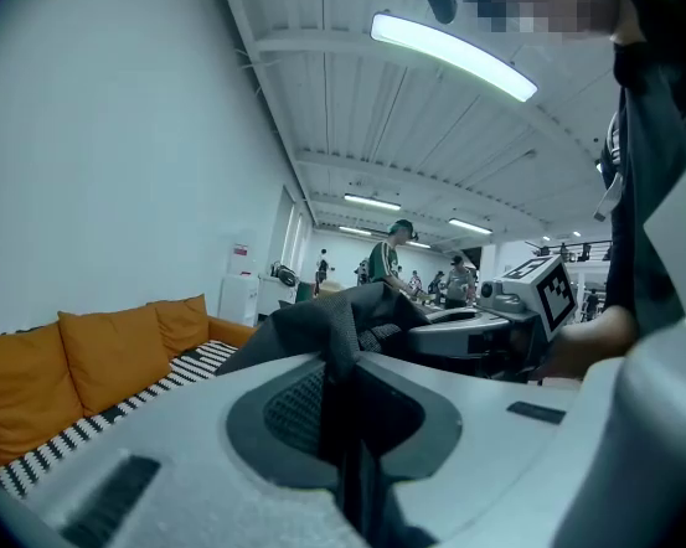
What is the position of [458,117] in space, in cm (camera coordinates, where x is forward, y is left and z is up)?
(145.0, -127.0, 166.7)

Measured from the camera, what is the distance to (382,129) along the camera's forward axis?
1.965 meters

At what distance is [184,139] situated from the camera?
82.7cm

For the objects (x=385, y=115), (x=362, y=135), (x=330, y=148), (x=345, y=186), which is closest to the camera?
(x=385, y=115)

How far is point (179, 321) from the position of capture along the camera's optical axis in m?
0.952

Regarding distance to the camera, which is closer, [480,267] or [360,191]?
[360,191]

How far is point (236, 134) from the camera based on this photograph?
1354mm

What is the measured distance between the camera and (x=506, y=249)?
4327 mm

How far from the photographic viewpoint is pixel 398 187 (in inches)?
138.46

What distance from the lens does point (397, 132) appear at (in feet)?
6.411

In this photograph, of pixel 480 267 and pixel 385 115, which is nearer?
pixel 385 115

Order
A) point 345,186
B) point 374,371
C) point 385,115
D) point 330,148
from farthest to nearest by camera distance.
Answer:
point 345,186 → point 330,148 → point 385,115 → point 374,371

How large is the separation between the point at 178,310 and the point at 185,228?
0.600 meters

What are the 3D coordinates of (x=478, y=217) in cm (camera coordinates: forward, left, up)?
(395.6, -335.9, 134.8)

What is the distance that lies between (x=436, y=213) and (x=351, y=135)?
125.36 inches

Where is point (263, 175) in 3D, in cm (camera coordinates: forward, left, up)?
(218.8, 106.2, 131.6)

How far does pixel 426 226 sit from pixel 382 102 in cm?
397.9

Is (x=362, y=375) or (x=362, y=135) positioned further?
(x=362, y=135)

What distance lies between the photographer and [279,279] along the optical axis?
2.792 meters

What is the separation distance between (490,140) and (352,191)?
2981 mm

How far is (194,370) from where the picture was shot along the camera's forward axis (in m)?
0.856

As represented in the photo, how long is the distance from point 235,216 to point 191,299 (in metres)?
1.013

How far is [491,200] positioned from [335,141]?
3132 mm
